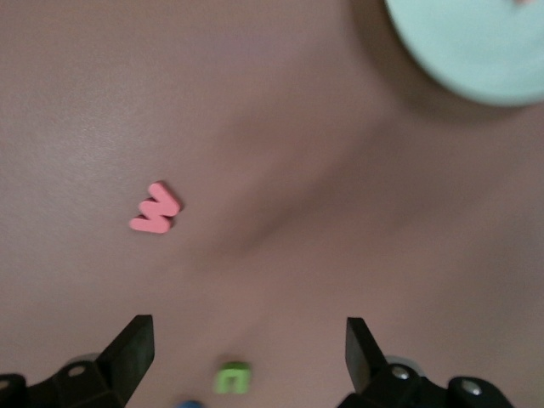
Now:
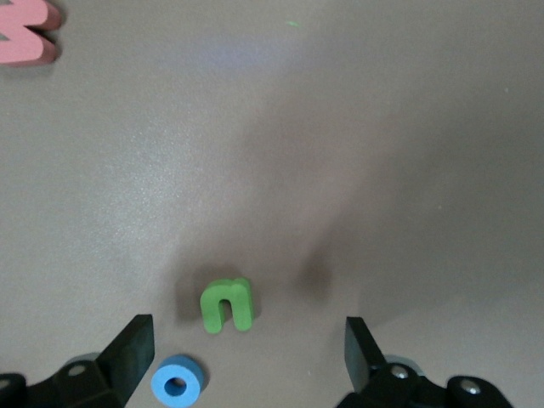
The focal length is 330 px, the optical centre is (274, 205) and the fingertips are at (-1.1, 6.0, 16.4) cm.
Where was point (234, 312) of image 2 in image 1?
[238, 384]
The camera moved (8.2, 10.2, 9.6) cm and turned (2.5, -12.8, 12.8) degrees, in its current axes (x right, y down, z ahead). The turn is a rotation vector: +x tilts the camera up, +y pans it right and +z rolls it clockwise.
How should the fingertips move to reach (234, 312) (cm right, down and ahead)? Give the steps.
Same point in image 1: (238, 384)
Lens distortion: small
Without the rotation = (238, 384) rotated by (-2.5, 12.8, -12.8) degrees = (355, 401)
Disparity in x = 355 − 234 = 121 px
Pixels from centre = 355 − 274 = 81 px
Depth = (focal length × move right − pixels from centre × move ahead) / disparity = (330 × 8.2 − 81 × 9.6) / 121 = (2706 − 777.6) / 121 = 1928.4 / 121 = 15.9 cm
Right of the camera = (x − centre x) × depth / focal length = (234 − 274) × 15.9 / 330 = -1.9 cm
Down from the camera = (y − centre y) × depth / focal length = (312 − 205) × 15.9 / 330 = 5.2 cm
From the fingertips = (right, down, depth) − fingertips = (-1.9, 5.2, 15.9) − (-1.1, 6.0, 16.4) = (-0.8, -0.8, -0.5) cm
Between the fingers? yes
